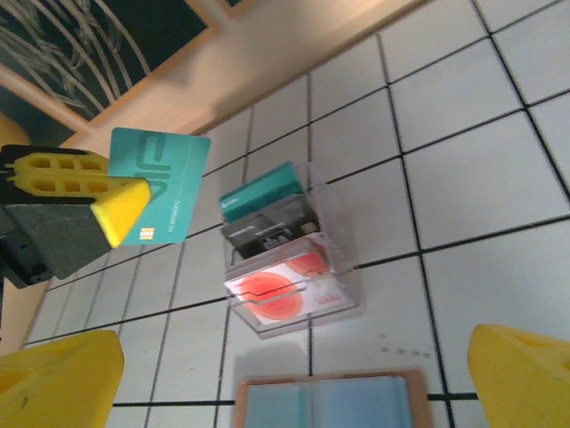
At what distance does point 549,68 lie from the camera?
0.906 ft

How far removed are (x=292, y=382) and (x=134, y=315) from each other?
27.5 cm

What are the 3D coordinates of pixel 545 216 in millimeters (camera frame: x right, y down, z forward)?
(172, -1, 230)

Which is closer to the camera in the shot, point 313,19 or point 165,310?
point 165,310

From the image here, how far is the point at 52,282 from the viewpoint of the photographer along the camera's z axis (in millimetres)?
683

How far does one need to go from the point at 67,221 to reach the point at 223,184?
31.1 centimetres

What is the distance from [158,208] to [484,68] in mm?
303

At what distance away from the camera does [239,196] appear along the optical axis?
12.78 inches

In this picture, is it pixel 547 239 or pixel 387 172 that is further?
pixel 387 172

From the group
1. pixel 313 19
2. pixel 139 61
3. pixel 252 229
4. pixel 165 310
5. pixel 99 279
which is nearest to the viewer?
pixel 252 229

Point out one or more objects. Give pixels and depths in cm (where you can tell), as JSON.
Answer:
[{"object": "teal credit card", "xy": [164, 183], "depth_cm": 21.2}, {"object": "clear case", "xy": [341, 245]}]

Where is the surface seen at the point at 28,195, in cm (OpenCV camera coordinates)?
(-12.0, -1.0, 16.4)

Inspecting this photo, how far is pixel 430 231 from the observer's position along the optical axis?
0.273 metres

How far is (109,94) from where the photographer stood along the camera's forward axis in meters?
0.573

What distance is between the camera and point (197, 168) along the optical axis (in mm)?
215

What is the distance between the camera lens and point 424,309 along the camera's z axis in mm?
249

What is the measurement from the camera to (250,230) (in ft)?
1.014

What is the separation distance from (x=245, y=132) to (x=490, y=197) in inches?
13.48
